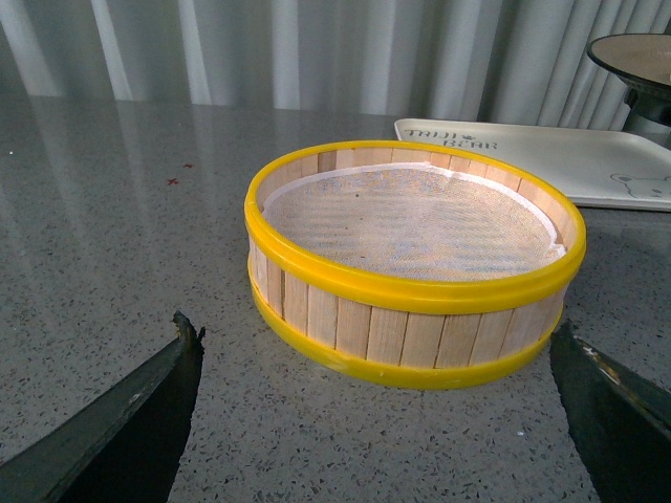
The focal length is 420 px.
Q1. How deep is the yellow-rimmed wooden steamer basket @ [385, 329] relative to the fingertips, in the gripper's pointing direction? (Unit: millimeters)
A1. 82

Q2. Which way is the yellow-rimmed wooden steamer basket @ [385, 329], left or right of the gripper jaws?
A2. right

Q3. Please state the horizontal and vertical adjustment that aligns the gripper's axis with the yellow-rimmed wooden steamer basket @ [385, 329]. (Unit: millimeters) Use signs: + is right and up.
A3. [16, -64]

